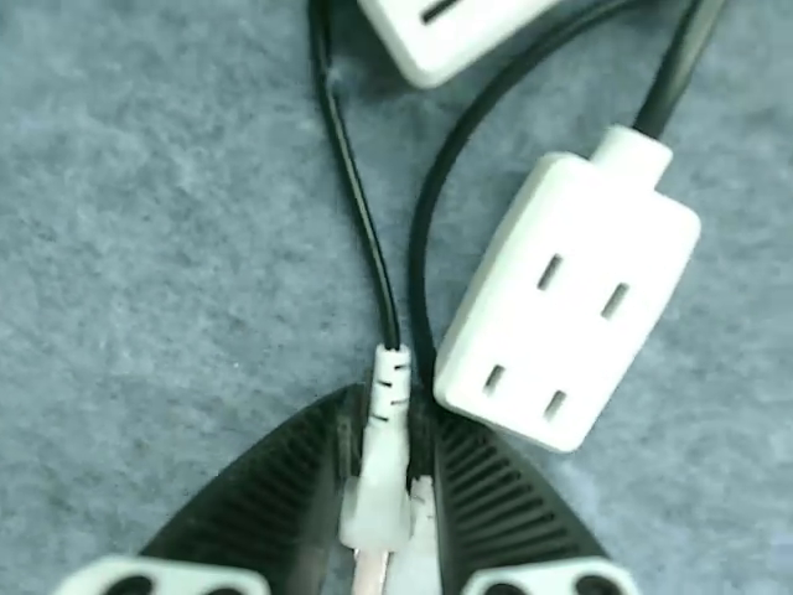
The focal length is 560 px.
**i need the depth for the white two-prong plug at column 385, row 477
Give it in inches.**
Around 4.5 inches

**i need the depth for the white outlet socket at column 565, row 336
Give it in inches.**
Around 3.8 inches

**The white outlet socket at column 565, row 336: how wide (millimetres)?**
Around 31 millimetres

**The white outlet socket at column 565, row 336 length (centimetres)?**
Around 5.4 centimetres

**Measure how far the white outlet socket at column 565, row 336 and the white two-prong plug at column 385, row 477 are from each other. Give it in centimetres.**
Around 4.8 centimetres

